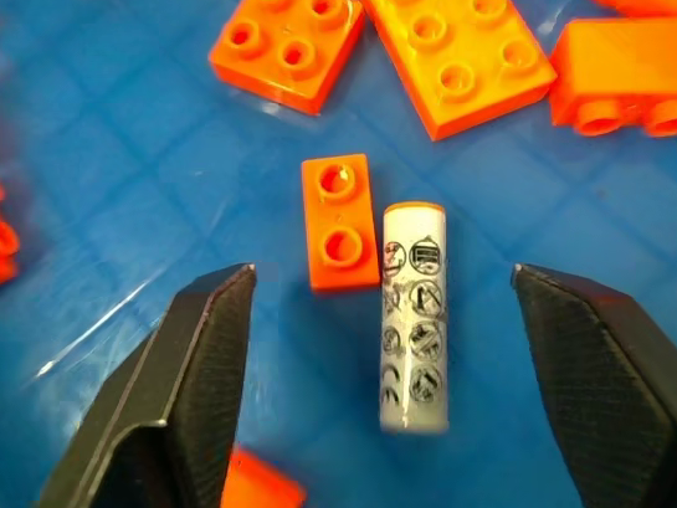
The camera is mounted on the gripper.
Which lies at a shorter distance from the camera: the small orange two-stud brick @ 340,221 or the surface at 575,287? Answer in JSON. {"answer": "surface at 575,287"}
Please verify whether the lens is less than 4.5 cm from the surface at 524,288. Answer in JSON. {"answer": false}
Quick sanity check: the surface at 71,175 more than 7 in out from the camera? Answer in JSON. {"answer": false}
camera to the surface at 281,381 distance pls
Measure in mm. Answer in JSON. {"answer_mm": 115}
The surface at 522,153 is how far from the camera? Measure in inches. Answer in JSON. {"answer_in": 5.1}
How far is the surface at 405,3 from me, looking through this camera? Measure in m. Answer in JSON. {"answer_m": 0.128}
